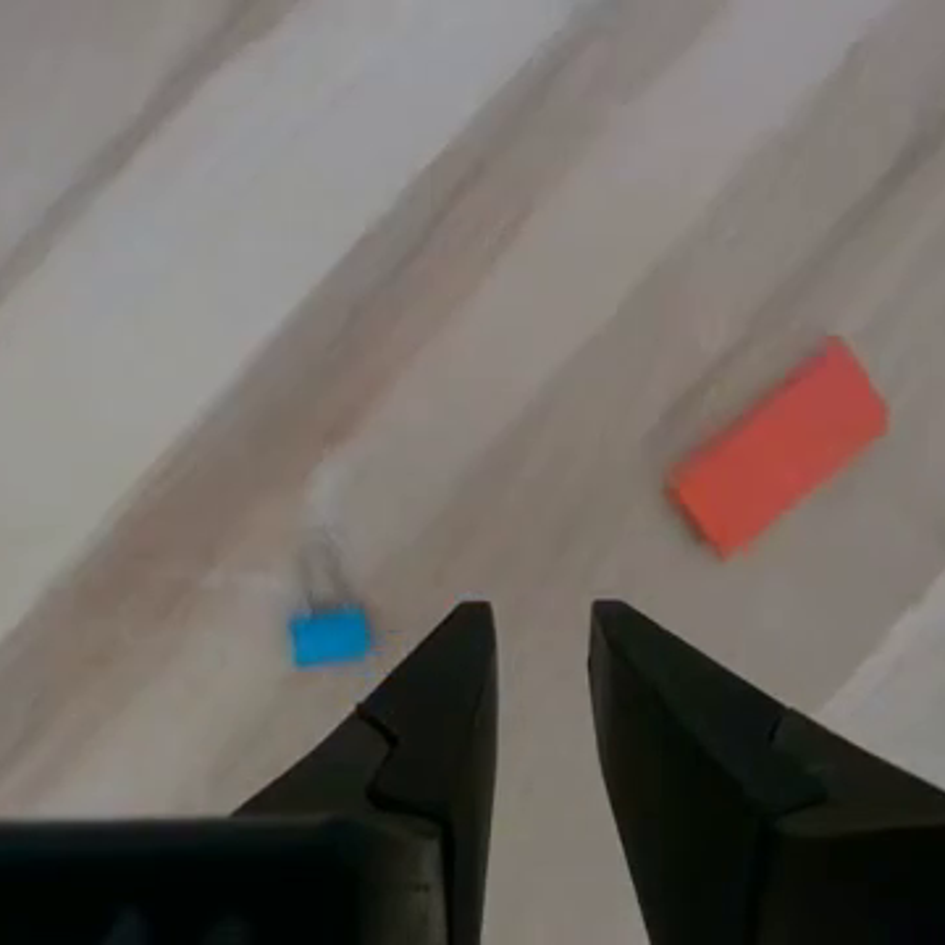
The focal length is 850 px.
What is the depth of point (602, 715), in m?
0.097
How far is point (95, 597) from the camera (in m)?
0.163
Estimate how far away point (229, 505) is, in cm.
16.5
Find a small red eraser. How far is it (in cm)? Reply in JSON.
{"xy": [791, 444], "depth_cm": 17.2}
